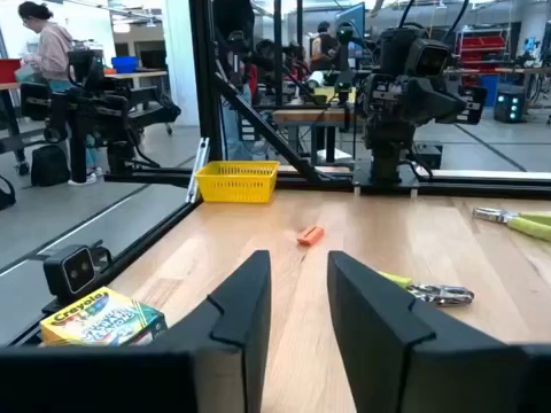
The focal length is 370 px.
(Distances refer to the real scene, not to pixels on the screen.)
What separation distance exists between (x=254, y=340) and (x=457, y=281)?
44.3 cm

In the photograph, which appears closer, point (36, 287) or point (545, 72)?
point (36, 287)

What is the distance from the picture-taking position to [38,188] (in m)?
3.673

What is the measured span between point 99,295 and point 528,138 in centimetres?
571.1

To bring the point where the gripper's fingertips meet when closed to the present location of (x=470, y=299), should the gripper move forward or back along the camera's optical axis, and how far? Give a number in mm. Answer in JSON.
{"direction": "forward", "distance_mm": 292}

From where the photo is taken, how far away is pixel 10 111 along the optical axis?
373.4 centimetres

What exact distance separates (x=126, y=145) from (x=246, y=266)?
0.851 metres

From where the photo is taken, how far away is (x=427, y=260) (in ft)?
1.615

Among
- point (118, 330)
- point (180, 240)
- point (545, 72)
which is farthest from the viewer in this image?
point (545, 72)

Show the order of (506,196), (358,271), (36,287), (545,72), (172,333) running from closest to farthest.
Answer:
(172,333) < (358,271) < (506,196) < (36,287) < (545,72)

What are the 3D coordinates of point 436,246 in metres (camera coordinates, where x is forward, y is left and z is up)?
(0.533, -0.228, -0.056)

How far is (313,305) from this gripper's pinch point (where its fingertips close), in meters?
0.316

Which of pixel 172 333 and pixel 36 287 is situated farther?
pixel 36 287

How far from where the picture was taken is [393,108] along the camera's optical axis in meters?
0.570

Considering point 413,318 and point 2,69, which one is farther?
point 2,69

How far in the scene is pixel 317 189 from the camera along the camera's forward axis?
0.776 m

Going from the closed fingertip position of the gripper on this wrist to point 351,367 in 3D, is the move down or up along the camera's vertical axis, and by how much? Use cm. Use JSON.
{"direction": "down", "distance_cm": 1.9}

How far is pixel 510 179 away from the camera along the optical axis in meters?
0.755

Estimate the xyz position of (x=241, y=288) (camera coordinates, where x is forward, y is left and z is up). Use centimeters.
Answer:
(7.8, 0.7, -1.7)

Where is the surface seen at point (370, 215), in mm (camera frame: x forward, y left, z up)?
(643, -162, -15)

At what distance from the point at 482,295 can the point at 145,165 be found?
29.69 inches

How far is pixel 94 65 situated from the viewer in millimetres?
766

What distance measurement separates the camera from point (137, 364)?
0.034 meters

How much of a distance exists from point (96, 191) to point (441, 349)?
12.782 feet

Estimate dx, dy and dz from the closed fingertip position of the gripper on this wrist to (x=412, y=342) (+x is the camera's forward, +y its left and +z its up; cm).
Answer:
(-4.9, -1.4, -0.4)

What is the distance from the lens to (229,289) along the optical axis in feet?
0.255

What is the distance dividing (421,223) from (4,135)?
4.556m
